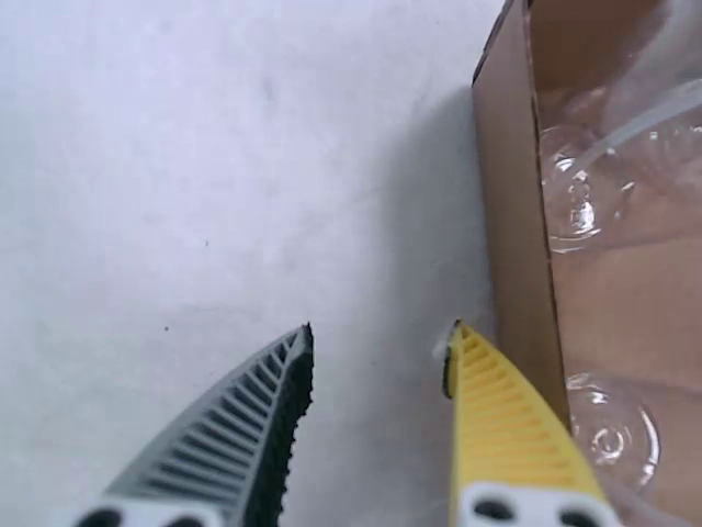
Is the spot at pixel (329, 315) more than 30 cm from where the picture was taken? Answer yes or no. No.
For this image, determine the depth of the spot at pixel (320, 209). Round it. 16 cm.
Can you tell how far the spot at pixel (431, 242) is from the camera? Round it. 16 cm.
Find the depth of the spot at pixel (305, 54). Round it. 16 cm.
